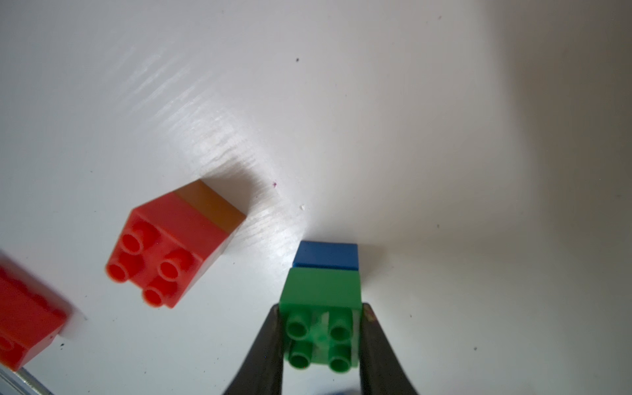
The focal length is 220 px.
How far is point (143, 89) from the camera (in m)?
0.097
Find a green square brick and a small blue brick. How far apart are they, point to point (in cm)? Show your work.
Green square brick: pixel (321, 301), depth ≈ 8.2 cm
Small blue brick: pixel (326, 255), depth ≈ 10.6 cm
Offset in the image plane ≈ 1.0 cm
Depth offset = 10.6 − 8.2 = 2.4 cm
Distance = √(offset in the image plane² + depth offset²) = √(1.0² + 2.4²) = 2.6 cm
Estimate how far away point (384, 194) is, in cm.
10.5
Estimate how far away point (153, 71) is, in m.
0.095
